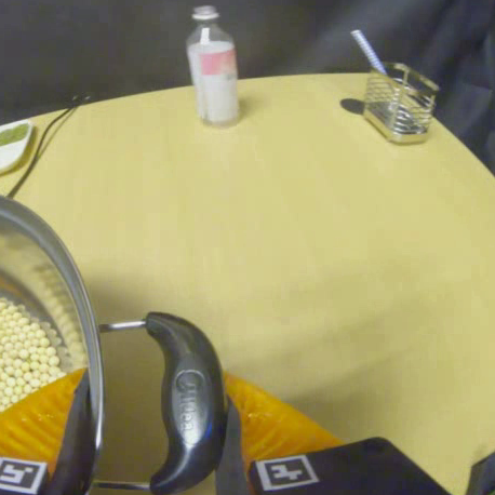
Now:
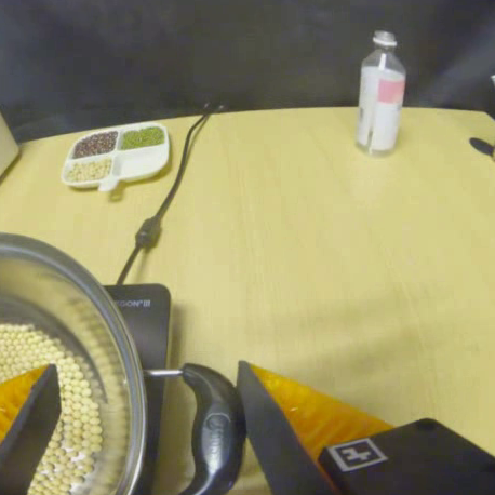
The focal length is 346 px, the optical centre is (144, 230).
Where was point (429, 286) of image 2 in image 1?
[238, 248]
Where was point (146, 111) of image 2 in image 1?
[26, 109]
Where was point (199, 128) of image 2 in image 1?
[62, 120]
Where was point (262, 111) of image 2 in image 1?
[124, 98]
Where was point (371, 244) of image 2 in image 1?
[181, 211]
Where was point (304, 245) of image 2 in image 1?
[114, 217]
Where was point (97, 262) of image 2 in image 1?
out of view
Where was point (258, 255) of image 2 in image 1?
[72, 228]
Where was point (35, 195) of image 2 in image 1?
out of view
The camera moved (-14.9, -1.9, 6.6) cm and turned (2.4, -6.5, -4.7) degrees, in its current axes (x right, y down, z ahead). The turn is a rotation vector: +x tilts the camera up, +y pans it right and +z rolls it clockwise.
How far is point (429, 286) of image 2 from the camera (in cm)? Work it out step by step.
In image 1: (238, 248)
Lens distortion: too large to triangulate
Estimated depth: about 24.5 cm
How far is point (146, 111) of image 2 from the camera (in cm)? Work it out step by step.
In image 1: (26, 109)
Lens distortion: too large to triangulate
Estimated depth: about 59.4 cm
